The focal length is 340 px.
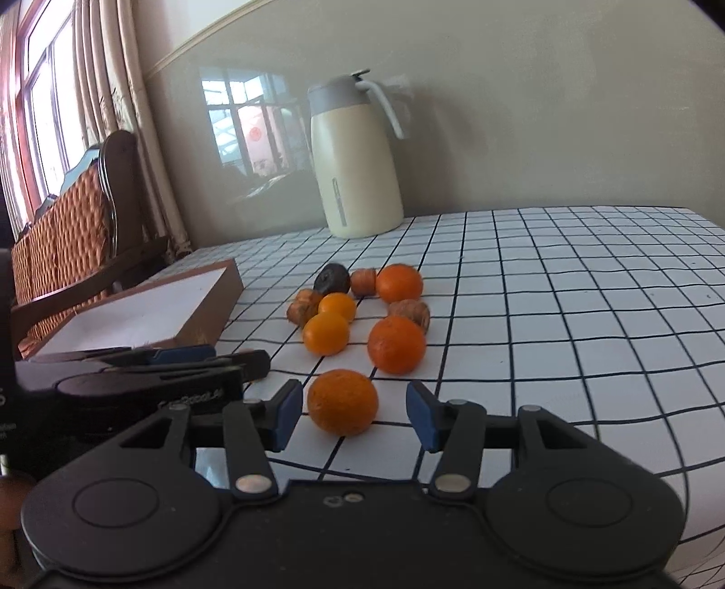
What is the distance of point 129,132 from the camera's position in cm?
67.5

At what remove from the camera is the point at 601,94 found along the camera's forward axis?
0.392m

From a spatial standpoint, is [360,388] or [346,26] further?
[346,26]

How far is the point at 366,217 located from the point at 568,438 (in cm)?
49.2

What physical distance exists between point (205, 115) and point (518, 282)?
30.74 inches

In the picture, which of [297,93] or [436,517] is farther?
[297,93]

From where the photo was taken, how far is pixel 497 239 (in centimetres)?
41.6

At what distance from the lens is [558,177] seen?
0.501 meters

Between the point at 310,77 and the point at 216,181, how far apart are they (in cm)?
34.8

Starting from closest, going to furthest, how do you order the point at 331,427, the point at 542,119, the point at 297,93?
the point at 331,427 → the point at 542,119 → the point at 297,93

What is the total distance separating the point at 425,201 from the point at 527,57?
1.158 ft

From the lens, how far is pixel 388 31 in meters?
0.470

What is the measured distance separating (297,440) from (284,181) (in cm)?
62.7

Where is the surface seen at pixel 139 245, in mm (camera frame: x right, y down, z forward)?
(-558, -164, 730)

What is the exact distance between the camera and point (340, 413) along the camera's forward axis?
174 mm

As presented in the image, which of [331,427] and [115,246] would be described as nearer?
[331,427]

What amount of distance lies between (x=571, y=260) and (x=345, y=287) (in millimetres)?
251

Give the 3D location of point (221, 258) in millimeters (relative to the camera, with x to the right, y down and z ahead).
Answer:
(-281, -104, 659)

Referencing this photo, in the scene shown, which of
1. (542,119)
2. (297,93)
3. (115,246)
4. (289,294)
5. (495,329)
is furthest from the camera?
(115,246)

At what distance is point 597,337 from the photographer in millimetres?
201

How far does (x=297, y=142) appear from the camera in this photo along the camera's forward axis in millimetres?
639

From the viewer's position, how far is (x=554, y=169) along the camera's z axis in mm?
496

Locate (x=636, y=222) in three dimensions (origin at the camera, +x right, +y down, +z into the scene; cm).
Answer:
(42.7, -13.2, 37.1)
